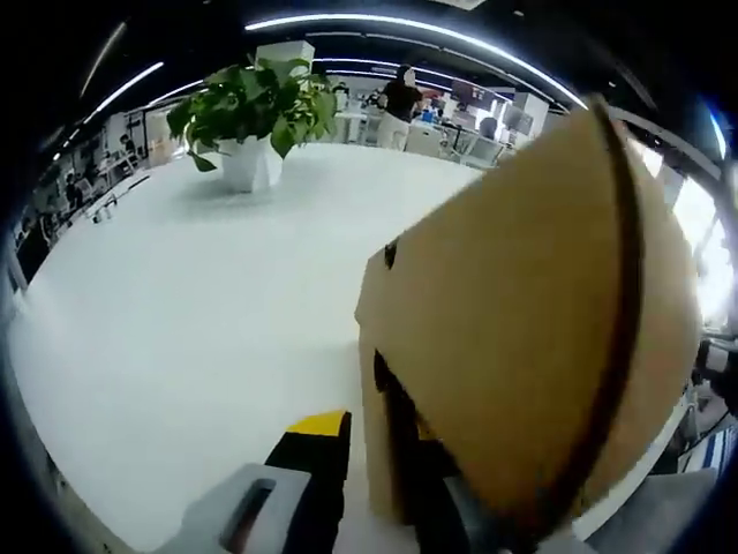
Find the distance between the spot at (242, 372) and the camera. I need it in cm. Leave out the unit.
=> 18.3
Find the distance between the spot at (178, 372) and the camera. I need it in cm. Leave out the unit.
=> 16.4
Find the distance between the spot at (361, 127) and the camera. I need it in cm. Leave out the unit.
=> 244.8
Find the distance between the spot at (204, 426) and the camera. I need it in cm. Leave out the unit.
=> 14.1
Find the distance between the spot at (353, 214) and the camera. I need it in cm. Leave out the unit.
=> 39.2
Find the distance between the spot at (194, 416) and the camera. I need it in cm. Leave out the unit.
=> 14.4
